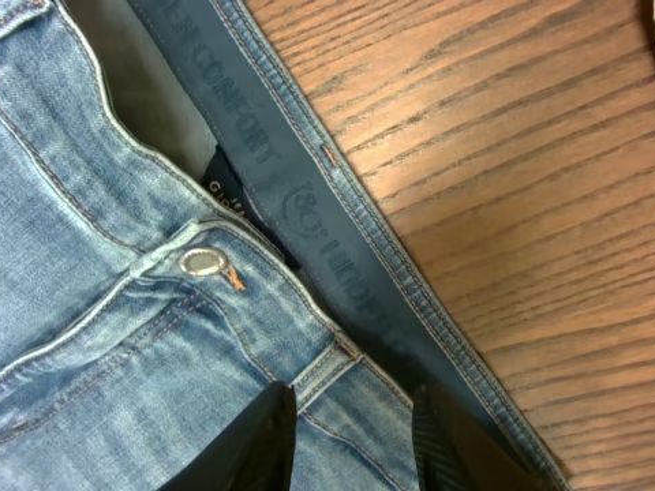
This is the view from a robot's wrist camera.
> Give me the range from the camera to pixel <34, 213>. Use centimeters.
18.3
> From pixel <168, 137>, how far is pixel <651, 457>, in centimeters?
23.5
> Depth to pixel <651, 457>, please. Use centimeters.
16.7
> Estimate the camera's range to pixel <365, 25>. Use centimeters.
16.7
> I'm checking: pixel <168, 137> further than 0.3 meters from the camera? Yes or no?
no
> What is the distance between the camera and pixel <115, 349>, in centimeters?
19.1
